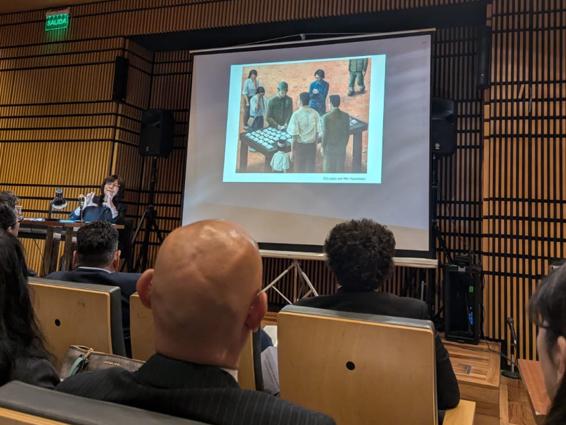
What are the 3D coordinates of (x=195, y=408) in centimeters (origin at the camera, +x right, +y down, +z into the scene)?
(-13, 30, 67)

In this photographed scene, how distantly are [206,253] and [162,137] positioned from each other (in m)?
5.55

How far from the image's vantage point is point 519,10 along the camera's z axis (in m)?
4.36

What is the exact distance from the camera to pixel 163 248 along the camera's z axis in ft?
2.73

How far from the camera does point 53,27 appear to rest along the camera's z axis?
657 centimetres

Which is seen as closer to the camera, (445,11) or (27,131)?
(445,11)

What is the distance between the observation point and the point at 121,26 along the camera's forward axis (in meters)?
6.14

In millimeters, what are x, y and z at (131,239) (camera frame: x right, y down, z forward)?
(-1973, 355, 5693)

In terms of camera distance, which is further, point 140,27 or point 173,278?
point 140,27

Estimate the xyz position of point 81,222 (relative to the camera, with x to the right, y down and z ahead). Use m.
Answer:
(-1.91, 0.09, 4.15)

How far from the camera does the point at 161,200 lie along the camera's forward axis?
249 inches

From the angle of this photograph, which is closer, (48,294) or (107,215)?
(48,294)

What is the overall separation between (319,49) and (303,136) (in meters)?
1.03

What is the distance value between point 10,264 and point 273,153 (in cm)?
391

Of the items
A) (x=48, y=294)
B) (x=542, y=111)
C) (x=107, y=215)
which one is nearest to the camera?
(x=48, y=294)

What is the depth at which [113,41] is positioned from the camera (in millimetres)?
6216

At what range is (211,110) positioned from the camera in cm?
543

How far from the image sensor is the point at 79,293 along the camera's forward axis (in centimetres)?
170

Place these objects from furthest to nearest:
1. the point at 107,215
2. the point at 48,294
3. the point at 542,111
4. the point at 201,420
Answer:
the point at 107,215 → the point at 542,111 → the point at 48,294 → the point at 201,420

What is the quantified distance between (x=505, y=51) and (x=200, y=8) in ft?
12.3

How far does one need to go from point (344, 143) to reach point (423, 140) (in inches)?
31.5

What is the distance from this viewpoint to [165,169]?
20.7ft

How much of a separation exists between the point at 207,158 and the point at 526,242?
3.64m
